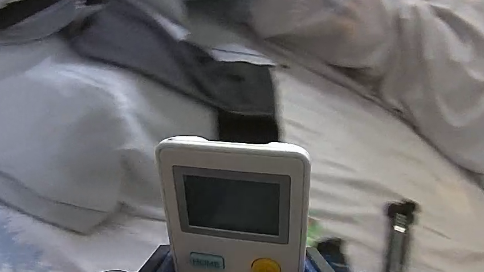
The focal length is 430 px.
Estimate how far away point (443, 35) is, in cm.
82.9
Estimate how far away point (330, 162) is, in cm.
61.1
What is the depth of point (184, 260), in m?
0.123
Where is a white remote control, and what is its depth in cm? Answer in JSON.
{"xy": [236, 201], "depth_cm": 11.4}
